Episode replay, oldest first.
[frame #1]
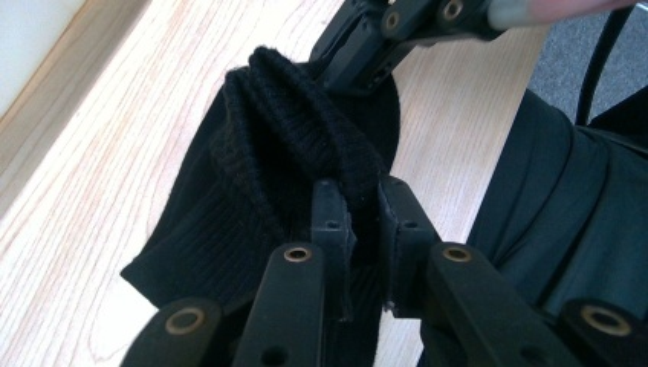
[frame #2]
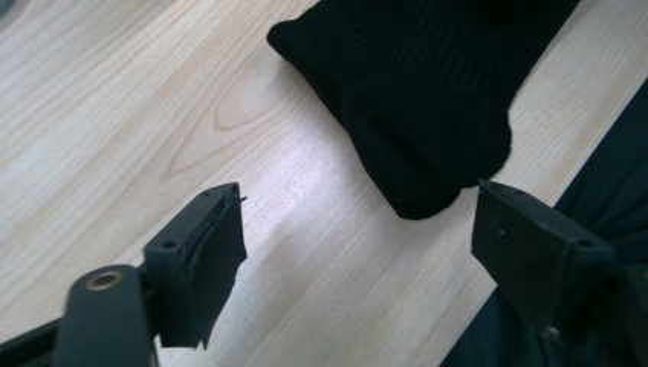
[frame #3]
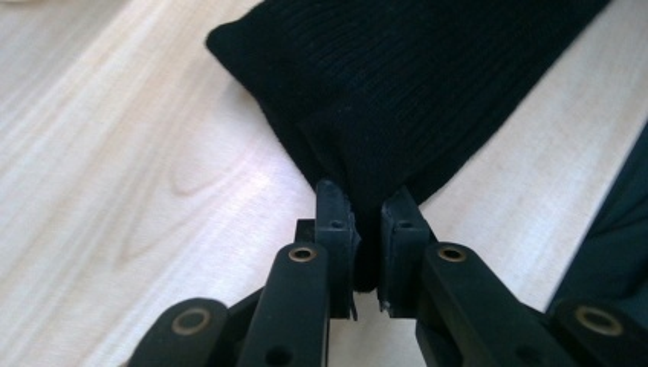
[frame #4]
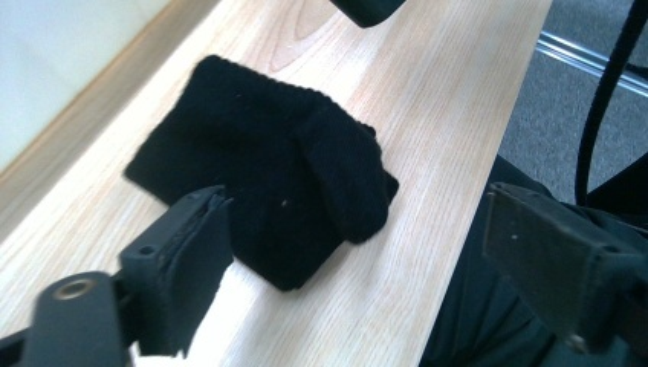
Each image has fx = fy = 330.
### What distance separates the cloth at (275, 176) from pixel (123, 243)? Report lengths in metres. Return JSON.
{"estimate_m": 0.085}

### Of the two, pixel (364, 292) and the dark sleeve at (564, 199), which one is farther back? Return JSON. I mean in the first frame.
{"estimate": "dark sleeve at (564, 199)"}

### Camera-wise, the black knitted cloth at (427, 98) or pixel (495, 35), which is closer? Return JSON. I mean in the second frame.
{"estimate": "black knitted cloth at (427, 98)"}

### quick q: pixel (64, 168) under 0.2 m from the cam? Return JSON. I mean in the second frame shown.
{"estimate": true}

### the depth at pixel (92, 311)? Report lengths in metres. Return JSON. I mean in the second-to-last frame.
{"estimate_m": 0.110}

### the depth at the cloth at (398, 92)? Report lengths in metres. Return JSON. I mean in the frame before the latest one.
{"estimate_m": 0.095}

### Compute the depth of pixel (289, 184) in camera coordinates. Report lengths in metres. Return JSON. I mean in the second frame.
{"estimate_m": 0.136}

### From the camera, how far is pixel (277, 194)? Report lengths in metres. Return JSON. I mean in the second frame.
{"estimate_m": 0.135}

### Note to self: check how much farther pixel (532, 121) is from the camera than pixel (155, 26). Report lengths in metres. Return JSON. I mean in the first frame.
{"estimate_m": 0.084}

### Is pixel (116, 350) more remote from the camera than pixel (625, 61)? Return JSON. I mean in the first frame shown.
{"estimate": false}

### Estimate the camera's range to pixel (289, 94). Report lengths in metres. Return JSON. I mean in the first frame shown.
{"estimate_m": 0.112}

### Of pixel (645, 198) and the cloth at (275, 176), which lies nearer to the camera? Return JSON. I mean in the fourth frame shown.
{"estimate": "cloth at (275, 176)"}

